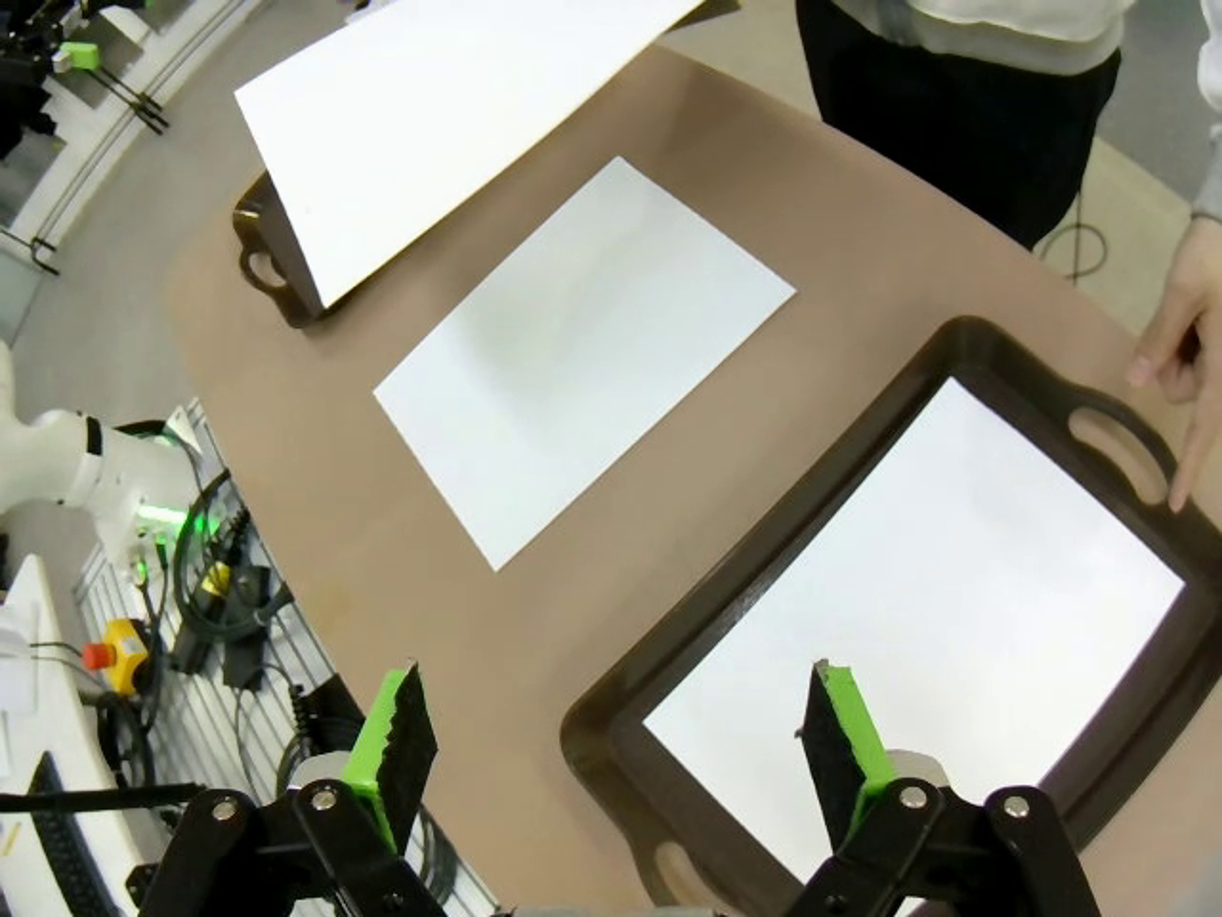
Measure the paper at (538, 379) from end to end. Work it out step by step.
Real span ≈ 29.2 cm
Opposite edges: (432, 479), (706, 223)
Apparent span = √((706 − 432)² + (479 − 223)²) = 375 px
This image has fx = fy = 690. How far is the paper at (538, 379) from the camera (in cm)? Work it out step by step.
Distance = focal length × real span ÷ apparent span = 690 × 29.2 ÷ 375 = 53.7 cm
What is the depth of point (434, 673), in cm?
48.4
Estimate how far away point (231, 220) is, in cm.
73.9
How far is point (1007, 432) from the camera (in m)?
0.39
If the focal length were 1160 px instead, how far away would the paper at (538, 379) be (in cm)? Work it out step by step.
Distance = focal length × real span ÷ apparent span = 1160 × 29.2 ÷ 375 = 90.3 cm
